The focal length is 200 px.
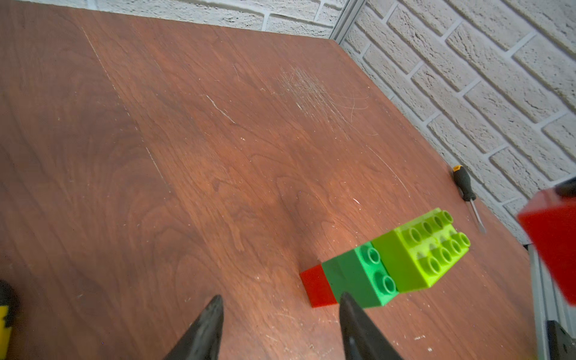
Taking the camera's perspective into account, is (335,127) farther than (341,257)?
Yes

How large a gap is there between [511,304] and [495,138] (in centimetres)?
33.9

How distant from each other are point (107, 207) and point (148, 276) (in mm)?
63

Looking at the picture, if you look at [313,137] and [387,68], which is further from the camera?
[387,68]

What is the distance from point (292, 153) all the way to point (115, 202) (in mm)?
197

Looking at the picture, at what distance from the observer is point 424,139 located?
0.510 meters

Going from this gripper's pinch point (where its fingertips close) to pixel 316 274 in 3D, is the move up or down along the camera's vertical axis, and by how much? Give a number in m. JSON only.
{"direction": "down", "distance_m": 0.023}

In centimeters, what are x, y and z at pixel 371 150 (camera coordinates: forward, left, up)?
(37.4, -16.2, 6.1)

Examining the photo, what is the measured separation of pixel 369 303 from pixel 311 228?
11.5cm

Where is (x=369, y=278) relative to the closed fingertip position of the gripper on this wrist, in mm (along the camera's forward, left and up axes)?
(23, -50, 0)

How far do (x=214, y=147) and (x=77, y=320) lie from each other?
168mm

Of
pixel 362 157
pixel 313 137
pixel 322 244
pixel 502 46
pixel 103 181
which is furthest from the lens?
pixel 502 46

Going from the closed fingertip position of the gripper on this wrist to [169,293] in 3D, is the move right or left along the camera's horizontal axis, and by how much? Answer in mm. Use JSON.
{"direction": "left", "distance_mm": 86}

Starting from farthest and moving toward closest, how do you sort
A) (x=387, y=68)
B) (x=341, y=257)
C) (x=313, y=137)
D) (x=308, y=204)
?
1. (x=387, y=68)
2. (x=313, y=137)
3. (x=308, y=204)
4. (x=341, y=257)

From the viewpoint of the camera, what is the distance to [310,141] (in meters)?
0.313

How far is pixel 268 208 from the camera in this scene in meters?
0.222

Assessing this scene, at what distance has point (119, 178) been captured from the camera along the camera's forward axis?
176mm

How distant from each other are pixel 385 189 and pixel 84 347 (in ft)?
1.204

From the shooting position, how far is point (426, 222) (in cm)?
12.9

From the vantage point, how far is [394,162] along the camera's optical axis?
0.389 meters

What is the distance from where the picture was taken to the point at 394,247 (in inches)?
4.63

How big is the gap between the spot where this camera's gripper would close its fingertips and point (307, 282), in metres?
0.103

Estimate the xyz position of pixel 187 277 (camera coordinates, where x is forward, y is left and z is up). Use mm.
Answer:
(160, 76, -68)

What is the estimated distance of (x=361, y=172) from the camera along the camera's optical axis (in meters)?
0.327

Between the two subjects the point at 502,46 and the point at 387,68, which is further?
the point at 387,68

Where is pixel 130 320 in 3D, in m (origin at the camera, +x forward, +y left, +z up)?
(0.135, 0.103, -0.084)

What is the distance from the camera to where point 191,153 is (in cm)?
21.7
